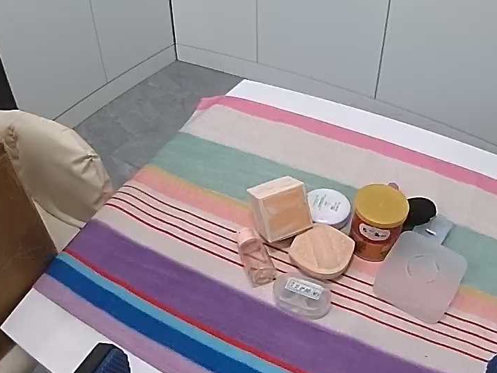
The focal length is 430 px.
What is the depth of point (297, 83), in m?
1.49
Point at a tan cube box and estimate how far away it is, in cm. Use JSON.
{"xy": [279, 208], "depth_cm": 43.4}
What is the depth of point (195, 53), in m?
1.64
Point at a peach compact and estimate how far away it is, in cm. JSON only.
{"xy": [321, 253], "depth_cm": 44.0}
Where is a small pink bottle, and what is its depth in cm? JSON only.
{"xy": [255, 264], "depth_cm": 43.8}
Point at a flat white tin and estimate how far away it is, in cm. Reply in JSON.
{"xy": [330, 205], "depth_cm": 48.6}
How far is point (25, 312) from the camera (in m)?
0.39
